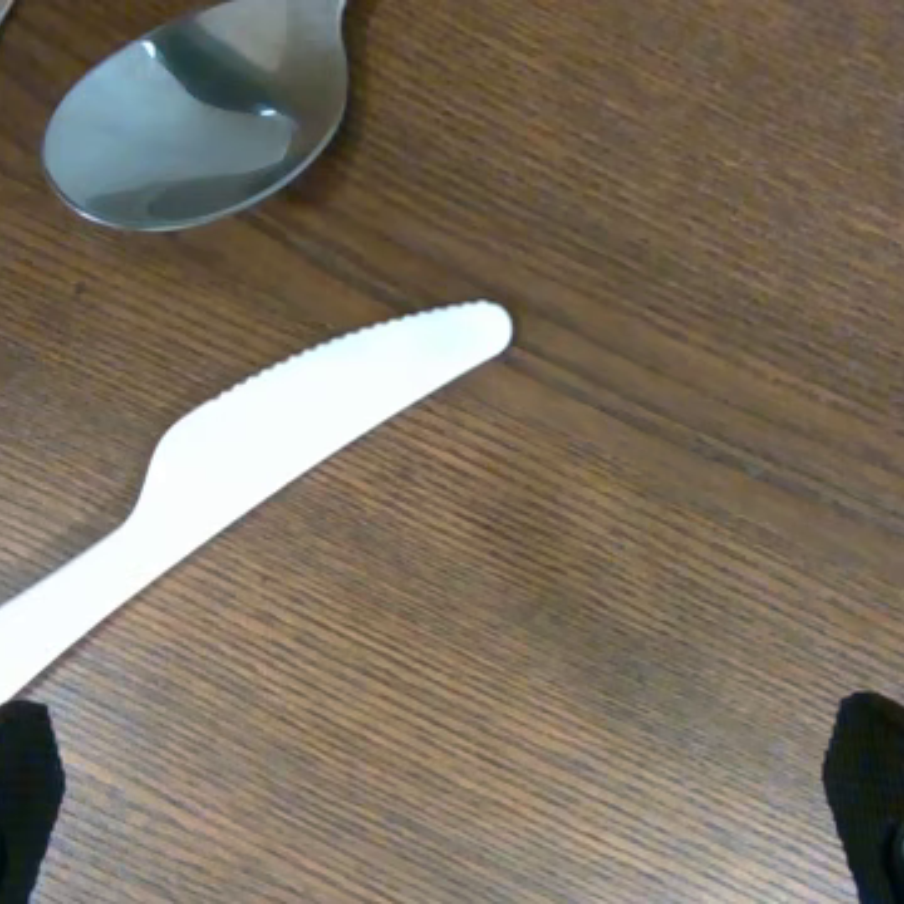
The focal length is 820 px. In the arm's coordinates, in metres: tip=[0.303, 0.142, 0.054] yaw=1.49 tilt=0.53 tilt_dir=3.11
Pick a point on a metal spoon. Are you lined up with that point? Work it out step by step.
Metal spoon: pixel (192, 124)
Where the gripper would land: (454, 650)
Offset right in the image ≈ -0.049 m
Offset up in the image ≈ 0.097 m
Image right, in the arm's axes = (cos(yaw), sin(yaw)) = (cos(1.49), sin(1.49)) = (0.081, 0.997)
Image up, in the arm's axes = (-sin(yaw), cos(yaw)) = (-0.997, 0.081)
Move = offset right · image right + offset up · image up = -0.049 · (0.081, 0.997) + 0.097 · (-0.997, 0.081) = (-0.101, -0.041) m
Target = tip + move = (0.303, 0.142) + (-0.101, -0.041) = (0.202, 0.101) m
Distance to move = √((-0.101)² + (-0.041)²) = 0.109 m
Lined up (within 0.02 m)? 0.109 ≥ 0.02, so no
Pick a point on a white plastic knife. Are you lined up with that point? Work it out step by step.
White plastic knife: pixel (277, 425)
Where the gripper would land: (454, 650)
Offset right in the image ≈ -0.036 m
Offset up in the image ≈ 0.043 m
Image right, in the arm's axes = (cos(yaw), sin(yaw)) = (cos(1.49), sin(1.49)) = (0.081, 0.997)
Image up, in the arm's axes = (-sin(yaw), cos(yaw)) = (-0.997, 0.081)
Move = offset right · image right + offset up · image up = -0.036 · (0.081, 0.997) + 0.043 · (-0.997, 0.081) = (-0.046, -0.032) m
Target = tip + move = (0.303, 0.142) + (-0.046, -0.032) = (0.257, 0.110) m
Distance to move = √((-0.046)² + (-0.032)²) = 0.056 m
Lined up (within 0.02 m)? 0.056 ≥ 0.02, so no
